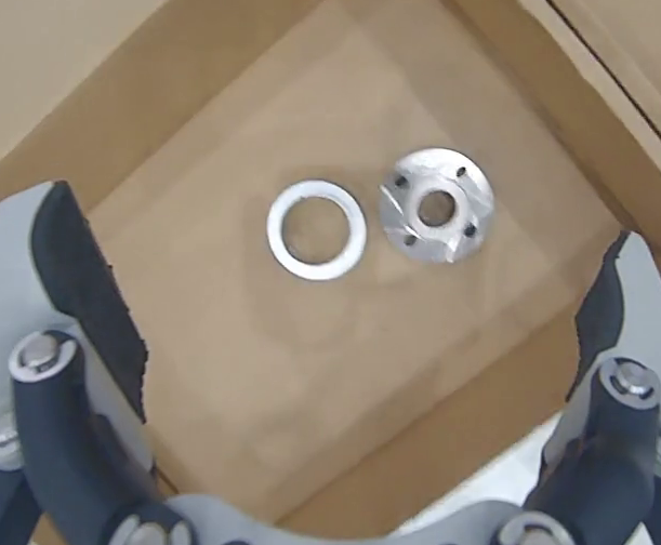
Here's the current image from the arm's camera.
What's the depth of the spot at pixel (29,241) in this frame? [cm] 9.0 cm
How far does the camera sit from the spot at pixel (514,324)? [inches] 10.5 in
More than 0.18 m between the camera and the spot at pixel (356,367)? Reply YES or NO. YES
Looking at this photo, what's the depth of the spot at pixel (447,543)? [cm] 6.4 cm
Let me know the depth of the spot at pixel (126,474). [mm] 72 mm
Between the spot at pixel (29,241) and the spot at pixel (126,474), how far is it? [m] 0.044 m
